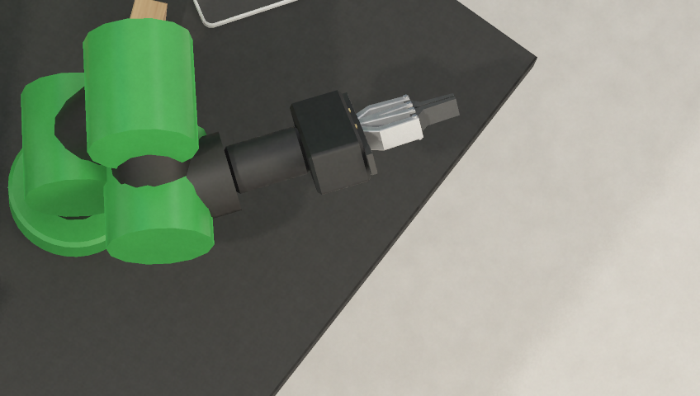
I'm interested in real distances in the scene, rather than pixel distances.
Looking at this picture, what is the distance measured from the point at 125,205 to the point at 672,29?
62.42 inches

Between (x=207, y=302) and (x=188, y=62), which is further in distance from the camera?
(x=207, y=302)

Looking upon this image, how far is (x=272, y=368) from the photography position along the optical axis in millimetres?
2284

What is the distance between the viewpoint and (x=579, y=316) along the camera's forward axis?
3.33 metres

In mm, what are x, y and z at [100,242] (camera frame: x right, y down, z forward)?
(-243, 43, 2277)

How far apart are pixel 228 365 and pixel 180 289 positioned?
0.294 ft

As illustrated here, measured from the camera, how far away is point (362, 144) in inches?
83.28

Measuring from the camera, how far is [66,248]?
7.466ft

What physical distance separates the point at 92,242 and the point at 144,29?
0.29 m

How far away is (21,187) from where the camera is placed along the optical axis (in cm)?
228.3

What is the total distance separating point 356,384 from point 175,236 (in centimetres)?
117.2

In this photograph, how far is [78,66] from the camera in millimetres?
2374

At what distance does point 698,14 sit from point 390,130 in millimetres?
1486

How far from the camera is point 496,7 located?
3.50 metres

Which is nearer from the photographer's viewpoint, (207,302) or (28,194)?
(28,194)

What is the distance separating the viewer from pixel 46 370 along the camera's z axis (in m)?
2.26

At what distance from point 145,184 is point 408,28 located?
1.436 ft

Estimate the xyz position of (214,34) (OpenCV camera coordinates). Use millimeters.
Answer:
(-140, -169, 2405)

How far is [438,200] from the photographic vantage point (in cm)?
337.2

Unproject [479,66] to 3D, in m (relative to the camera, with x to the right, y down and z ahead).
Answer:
(0.134, -0.137, 2.428)
